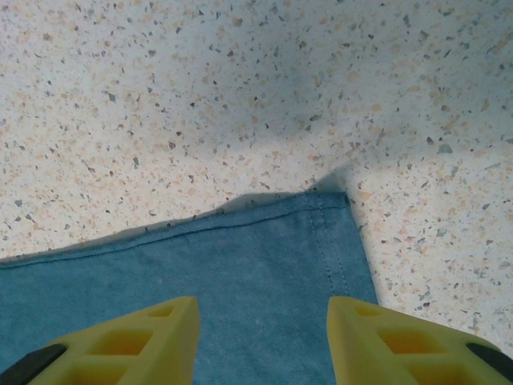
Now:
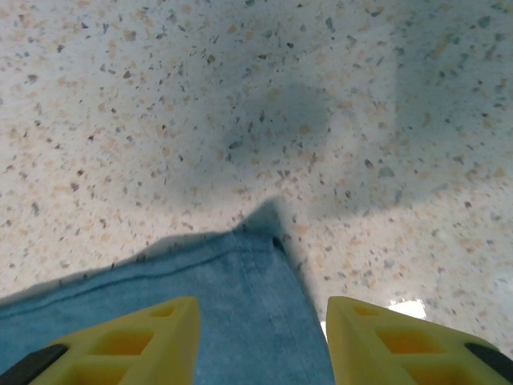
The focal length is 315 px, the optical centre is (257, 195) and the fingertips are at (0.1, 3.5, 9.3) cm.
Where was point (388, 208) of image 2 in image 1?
[444, 181]
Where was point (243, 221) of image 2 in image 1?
[314, 185]
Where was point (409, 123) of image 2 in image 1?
[469, 108]
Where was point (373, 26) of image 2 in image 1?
[444, 24]
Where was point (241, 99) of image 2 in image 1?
[325, 79]
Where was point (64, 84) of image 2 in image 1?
[177, 59]
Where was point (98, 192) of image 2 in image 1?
[191, 151]
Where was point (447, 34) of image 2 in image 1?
[509, 32]
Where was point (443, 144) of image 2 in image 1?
[499, 128]
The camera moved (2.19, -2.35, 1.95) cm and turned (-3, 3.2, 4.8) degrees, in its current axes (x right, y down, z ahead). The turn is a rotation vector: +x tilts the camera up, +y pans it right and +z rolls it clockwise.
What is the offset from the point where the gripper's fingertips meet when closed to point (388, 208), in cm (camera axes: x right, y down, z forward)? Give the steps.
Same point in image 1: (444, 181)
Lens distortion: small
Without the rotation = (444, 181) rotated by (3, -3.2, -4.8) degrees = (419, 151)
Disparity in y = 151 - 208 = -57 px
Pixels from centre = 151 - 195 = -44 px
Depth = (focal length × move down - pixels from centre × move ahead) / disparity = (315 × (-2.35) - (-44) × 1.95) / (-57) = (-740.25 - (-85.8)) / (-57) = -654.45 / (-57) = 11.5 cm
Right of the camera = (x - centre x) × depth / focal length = (388 - 257) × 11.5 / 315 = 4.8 cm
Down from the camera = (y - centre y) × depth / focal length = (208 - 195) × 11.5 / 315 = 0.5 cm
Offset = (right, down, depth) - fingertips = (4.8, 0.5, 11.5) - (0.1, 3.5, 9.3) = (4.7, -3.0, 2.2) cm
Between the fingers? no
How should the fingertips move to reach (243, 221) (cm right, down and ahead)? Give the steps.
Same point in image 1: (314, 185)
Lens distortion: small
Without the rotation = (314, 185) rotated by (3, -3.2, -4.8) degrees = (294, 165)
Disparity in y = 165 - 221 = -56 px
Pixels from centre = 165 - 195 = -30 px
Depth = (focal length × move down - pixels from centre × move ahead) / disparity = (315 × (-2.35) - (-30) × 1.95) / (-56) = (-740.25 - (-58.5)) / (-56) = -681.75 / (-56) = 12.2 cm
Right of the camera = (x - centre x) × depth / focal length = (243 - 257) × 12.2 / 315 = -0.5 cm
Down from the camera = (y - centre y) × depth / focal length = (221 - 195) × 12.2 / 315 = 1.0 cm
Offset = (right, down, depth) - fingertips = (-0.5, 1.0, 12.2) - (0.1, 3.5, 9.3) = (-0.6, -2.5, 2.9) cm
Between the fingers? no
